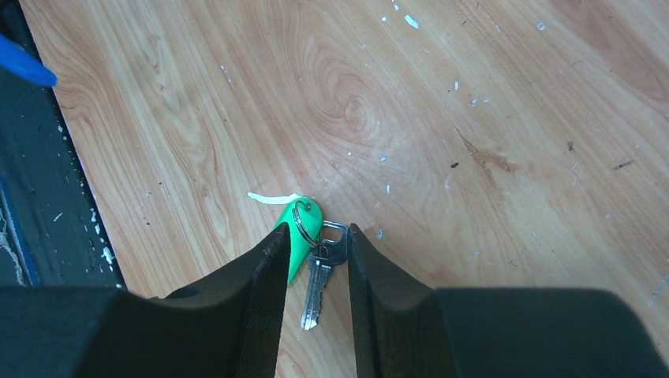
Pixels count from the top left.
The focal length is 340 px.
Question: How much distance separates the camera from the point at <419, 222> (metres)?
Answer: About 0.149 m from the camera.

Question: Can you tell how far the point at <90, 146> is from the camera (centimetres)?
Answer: Its depth is about 21.8 cm.

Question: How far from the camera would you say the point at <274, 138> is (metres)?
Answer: 0.176 m or so.

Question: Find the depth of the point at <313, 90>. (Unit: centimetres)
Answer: The depth is 17.1 cm.

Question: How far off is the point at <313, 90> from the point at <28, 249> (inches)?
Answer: It comes to 8.7 in.

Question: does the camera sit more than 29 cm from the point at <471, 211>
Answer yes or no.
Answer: No

